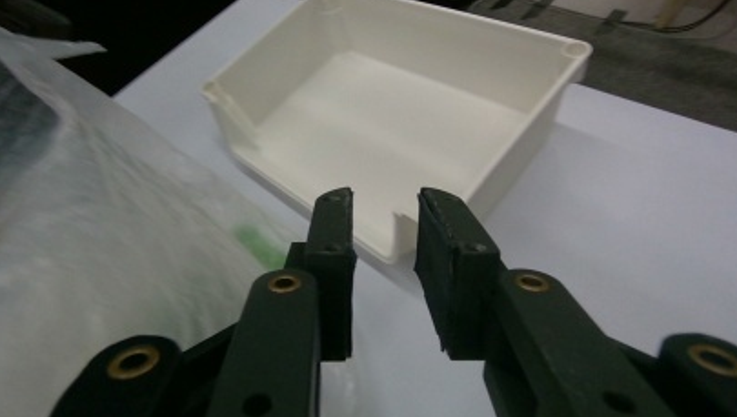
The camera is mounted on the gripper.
Estimate the distance from the camera to the surface at (694, 255). I need it in mm. About 268 millimetres
Estimate the distance from the camera to the surface at (304, 168). I need it in mm. About 407 millimetres
Estimate the distance from the camera to the surface at (403, 161). I need it in mm. About 378 millimetres
Estimate the distance from the camera to the surface at (594, 215). I need it in mm. About 302 millimetres
Estimate the distance from the camera to the surface at (601, 19). I need it in mm. About 1390 millimetres
Estimate the distance from the camera to the surface at (424, 206). I need it in mm. About 98 millimetres
Tell me if the surface at (206, 141) is beyond 200 millimetres from the camera. Yes
Let me check the distance from the surface at (694, 255) to the surface at (594, 215). I need it in mm. About 65 millimetres
